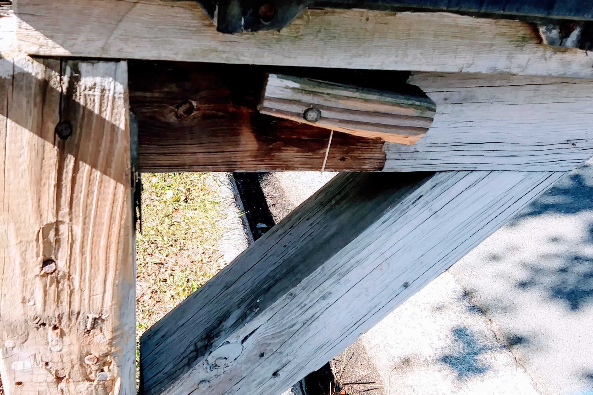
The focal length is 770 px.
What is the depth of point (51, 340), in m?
0.59
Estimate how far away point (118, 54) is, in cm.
49.9
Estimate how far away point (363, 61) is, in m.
0.53
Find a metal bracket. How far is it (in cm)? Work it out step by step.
Location: (251, 13)
Opposite edges: (204, 11), (307, 6)
Span in pixels = √((307 - 204)² + (11 - 6)²) = 103 px
Real span ≈ 6.5 cm
Distance = focal length · real span / span in pixels = 770 · 6.5 / 103 = 48.6 cm
